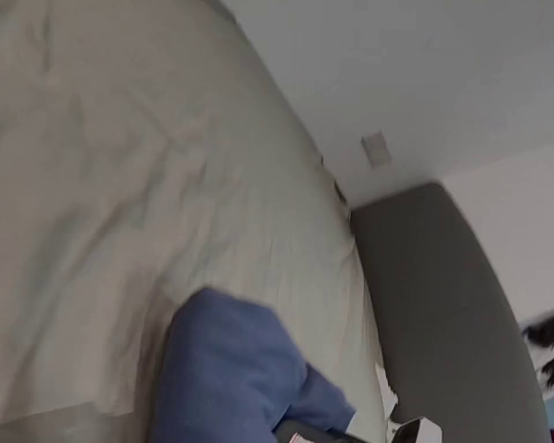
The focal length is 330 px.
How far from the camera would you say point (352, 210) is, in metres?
Roughly 1.664 metres.
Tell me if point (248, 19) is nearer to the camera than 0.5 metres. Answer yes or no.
No
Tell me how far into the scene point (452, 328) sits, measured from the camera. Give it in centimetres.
I'd estimate 98.2 centimetres.
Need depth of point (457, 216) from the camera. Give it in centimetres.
I'd estimate 131.6 centimetres.
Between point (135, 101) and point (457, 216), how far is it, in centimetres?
I'd say 138.9 centimetres.
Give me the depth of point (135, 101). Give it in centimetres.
The depth is 24.8 centimetres.
